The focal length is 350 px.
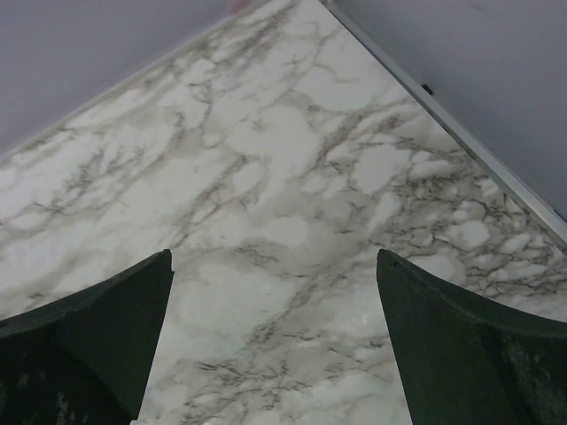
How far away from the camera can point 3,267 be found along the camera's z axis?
0.373 m

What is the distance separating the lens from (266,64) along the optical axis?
0.398 metres

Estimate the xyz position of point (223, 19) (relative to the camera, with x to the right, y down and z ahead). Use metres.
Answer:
(-0.081, -0.253, 0.444)

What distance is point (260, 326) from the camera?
0.292m

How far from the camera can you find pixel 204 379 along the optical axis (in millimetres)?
286

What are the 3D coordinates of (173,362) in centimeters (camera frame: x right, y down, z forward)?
(-9.7, 12.7, 29.6)

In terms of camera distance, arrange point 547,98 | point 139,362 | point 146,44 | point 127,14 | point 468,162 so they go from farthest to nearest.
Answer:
point 146,44, point 127,14, point 468,162, point 547,98, point 139,362

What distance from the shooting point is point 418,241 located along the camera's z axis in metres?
0.289

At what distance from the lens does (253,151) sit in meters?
0.357

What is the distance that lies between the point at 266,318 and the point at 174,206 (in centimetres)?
14.9

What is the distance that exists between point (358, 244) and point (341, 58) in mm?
211

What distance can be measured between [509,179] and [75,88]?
1.609ft

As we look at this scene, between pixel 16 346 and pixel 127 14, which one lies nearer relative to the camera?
pixel 16 346

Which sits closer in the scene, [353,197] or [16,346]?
[16,346]

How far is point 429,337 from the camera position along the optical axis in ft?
0.305

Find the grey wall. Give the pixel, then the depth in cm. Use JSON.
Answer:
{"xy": [462, 53], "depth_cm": 31.3}

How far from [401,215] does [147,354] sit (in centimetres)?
23.7

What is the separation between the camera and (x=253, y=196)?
1.110 ft
